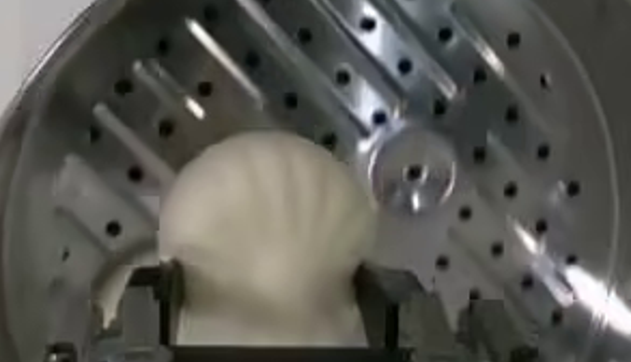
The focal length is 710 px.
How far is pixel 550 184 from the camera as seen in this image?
13.51 inches

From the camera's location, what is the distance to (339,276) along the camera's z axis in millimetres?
243

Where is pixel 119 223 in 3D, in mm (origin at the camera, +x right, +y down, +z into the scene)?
(-83, 18, 292)

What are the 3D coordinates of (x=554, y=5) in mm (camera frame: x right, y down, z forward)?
(101, -75, 308)

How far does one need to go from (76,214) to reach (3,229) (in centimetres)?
3.0

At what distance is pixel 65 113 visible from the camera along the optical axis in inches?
10.81

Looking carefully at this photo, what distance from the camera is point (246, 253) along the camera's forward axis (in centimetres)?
23.7

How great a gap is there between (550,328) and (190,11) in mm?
230

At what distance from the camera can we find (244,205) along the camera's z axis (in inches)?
9.36

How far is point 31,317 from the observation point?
0.293 m

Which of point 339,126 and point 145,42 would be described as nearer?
point 145,42

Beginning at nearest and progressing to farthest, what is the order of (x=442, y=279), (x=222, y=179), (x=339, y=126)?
(x=222, y=179) → (x=339, y=126) → (x=442, y=279)

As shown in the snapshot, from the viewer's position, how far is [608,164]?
0.348 meters

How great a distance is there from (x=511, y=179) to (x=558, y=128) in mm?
33

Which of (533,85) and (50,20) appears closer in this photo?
(533,85)

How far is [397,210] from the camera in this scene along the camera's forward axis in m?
0.327

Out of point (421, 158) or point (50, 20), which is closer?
point (421, 158)

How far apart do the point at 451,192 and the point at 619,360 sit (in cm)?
11.0

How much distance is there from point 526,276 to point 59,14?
293 millimetres

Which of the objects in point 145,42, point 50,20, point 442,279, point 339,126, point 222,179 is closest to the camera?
point 222,179

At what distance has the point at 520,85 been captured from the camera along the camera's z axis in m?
0.328

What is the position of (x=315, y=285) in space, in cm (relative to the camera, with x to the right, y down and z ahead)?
(-0.1, 3.4, 24.0)
